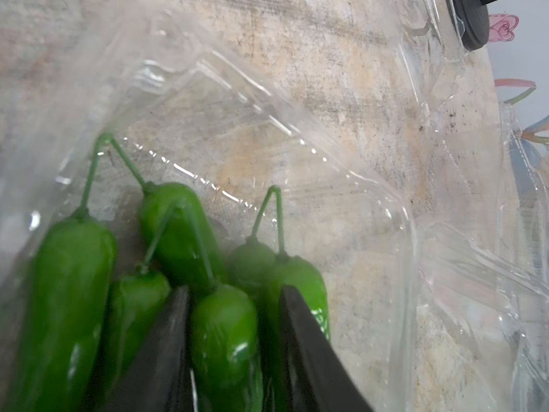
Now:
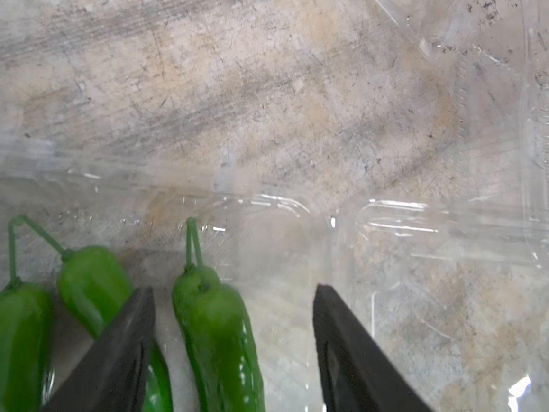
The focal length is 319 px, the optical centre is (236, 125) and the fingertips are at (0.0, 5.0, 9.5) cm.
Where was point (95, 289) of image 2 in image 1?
[182, 227]
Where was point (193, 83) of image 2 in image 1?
[272, 77]
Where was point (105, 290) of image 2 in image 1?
[194, 231]
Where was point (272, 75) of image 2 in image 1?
[326, 100]
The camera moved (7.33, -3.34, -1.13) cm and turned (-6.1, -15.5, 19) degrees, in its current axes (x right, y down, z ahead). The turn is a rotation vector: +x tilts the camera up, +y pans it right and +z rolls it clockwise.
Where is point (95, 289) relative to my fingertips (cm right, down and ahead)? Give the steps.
Match in image 1: (182, 227)
Lens distortion: small
Corrected for the turn = (182, 227) rotated by (6.1, 15.5, -19) degrees = (298, 189)
Shift in x = 298 - 95 = 203 px
Pixels from centre = 298 - 236 = 62 px
Depth = (focal length × move right - pixels from centre × move ahead) / shift = (319 × 7.33 - 62 × (-1.13)) / 203 = (2338.27 - (-70.06)) / 203 = 2408.33 / 203 = 11.9 cm
Right of the camera ≈ -5.3 cm
Down from the camera ≈ 5.7 cm
Offset = (right, down, depth) - fingertips = (-5.3, 5.7, 11.9) - (0.0, 5.0, 9.5) = (-5.3, 0.7, 2.4) cm
Is that point where the fingertips would close? no
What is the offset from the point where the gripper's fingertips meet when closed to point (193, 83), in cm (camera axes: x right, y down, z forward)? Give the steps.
Match in image 1: (272, 77)
Lens distortion: small
Corrected for the turn = (272, 77) rotated by (6.1, 15.5, -19) degrees = (339, 13)
Shift in x = 339 - 193 = 146 px
Pixels from centre = 339 - 236 = 103 px
Depth = (focal length × move right - pixels from centre × move ahead) / shift = (319 × 7.33 - 103 × (-1.13)) / 146 = (2338.27 - (-116.39)) / 146 = 2454.66 / 146 = 16.8 cm
Right of the camera = (x - centre x) × depth / focal length = (193 - 236) × 16.8 / 319 = -2.3 cm
Down from the camera = (y - centre y) × depth / focal length = (83 - 125) × 16.8 / 319 = -2.2 cm
Offset = (right, down, depth) - fingertips = (-2.3, -2.2, 16.8) - (0.0, 5.0, 9.5) = (-2.3, -7.2, 7.3) cm
Is that point where the fingertips would close? no
